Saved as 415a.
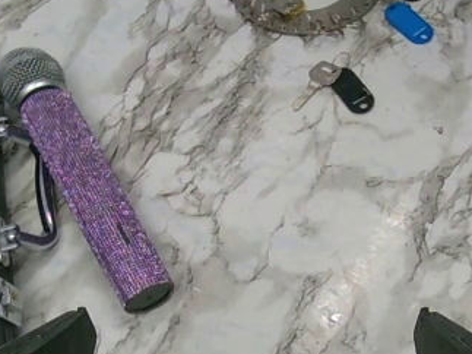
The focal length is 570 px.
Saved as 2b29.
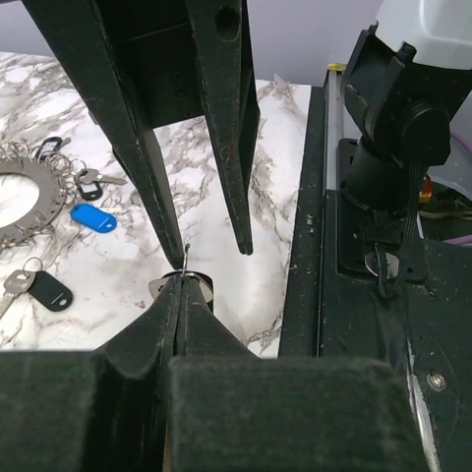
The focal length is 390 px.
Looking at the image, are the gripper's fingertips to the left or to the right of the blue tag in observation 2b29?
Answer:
right
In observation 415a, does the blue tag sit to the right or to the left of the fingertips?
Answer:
right
